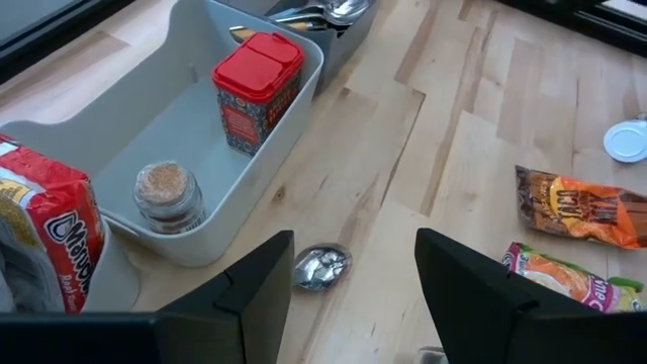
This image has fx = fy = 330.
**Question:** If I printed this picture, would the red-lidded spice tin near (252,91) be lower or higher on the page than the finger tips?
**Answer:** Higher

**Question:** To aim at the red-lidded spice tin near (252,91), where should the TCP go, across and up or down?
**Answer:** Left: 62 mm and up: 39 mm

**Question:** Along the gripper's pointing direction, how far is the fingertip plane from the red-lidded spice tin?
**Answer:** 138 mm

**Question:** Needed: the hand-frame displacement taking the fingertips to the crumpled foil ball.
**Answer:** Left: 14 mm, down: 90 mm and forward: 117 mm

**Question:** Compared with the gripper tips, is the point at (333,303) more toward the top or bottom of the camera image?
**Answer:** Bottom

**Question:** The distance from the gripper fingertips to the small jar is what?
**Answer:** 142 mm

